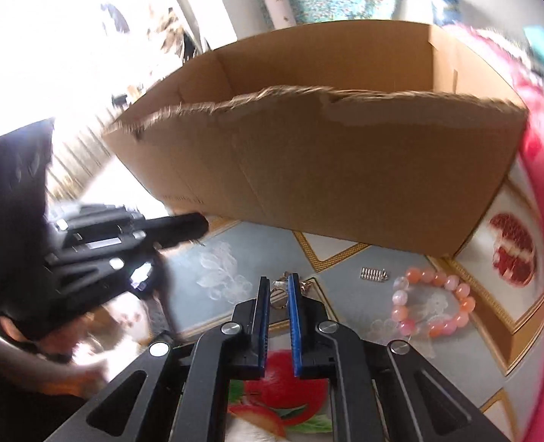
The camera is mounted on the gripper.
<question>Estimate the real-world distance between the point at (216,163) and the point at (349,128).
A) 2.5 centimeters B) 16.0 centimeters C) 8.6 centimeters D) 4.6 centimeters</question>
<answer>C</answer>
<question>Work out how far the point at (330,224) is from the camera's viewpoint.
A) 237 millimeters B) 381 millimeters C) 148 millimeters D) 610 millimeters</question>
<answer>C</answer>
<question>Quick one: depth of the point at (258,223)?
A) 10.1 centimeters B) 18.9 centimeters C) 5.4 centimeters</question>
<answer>B</answer>
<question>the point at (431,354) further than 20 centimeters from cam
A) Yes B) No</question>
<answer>B</answer>
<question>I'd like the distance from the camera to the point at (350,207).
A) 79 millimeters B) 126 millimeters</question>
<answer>B</answer>
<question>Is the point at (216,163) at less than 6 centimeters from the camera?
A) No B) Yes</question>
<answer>A</answer>
